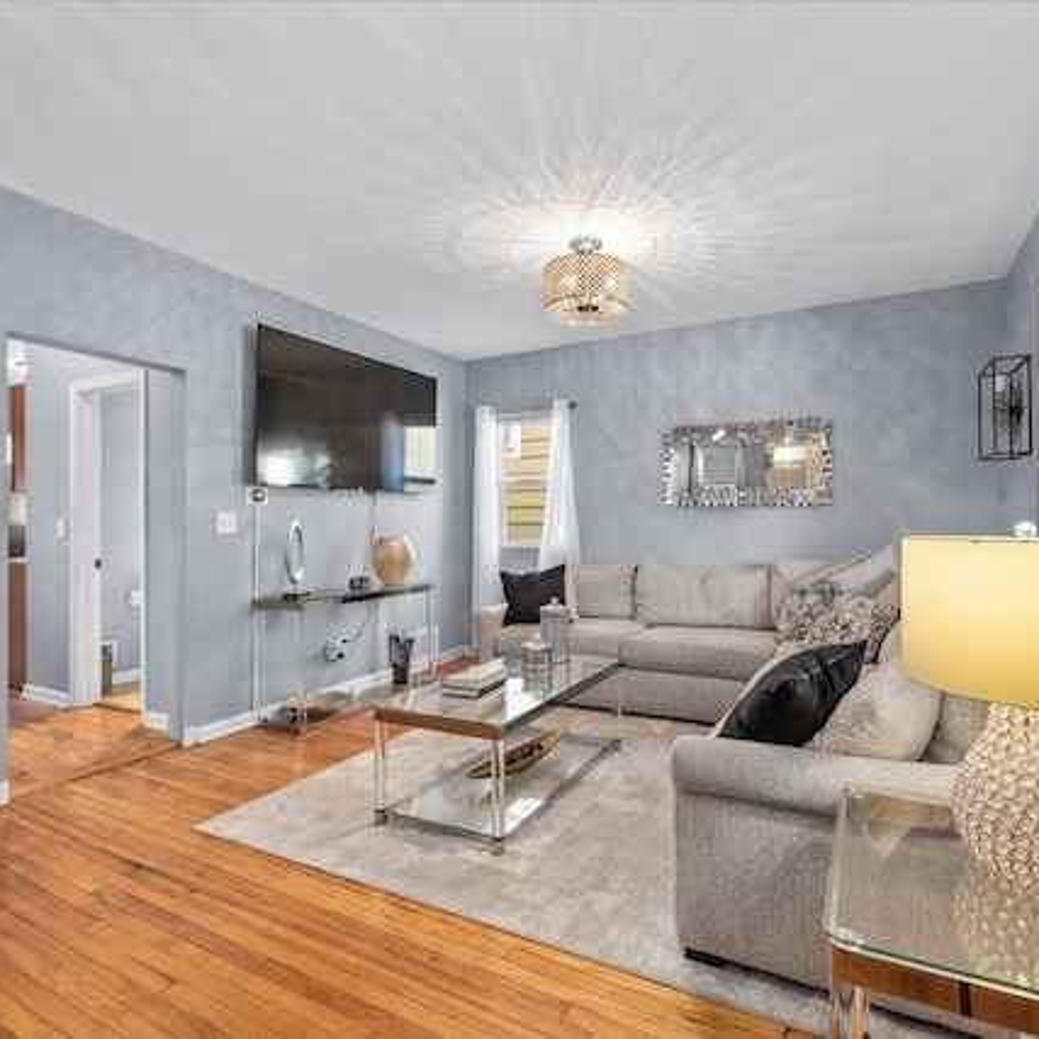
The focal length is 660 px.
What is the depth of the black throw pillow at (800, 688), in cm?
170.3
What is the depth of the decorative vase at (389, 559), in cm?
444.1
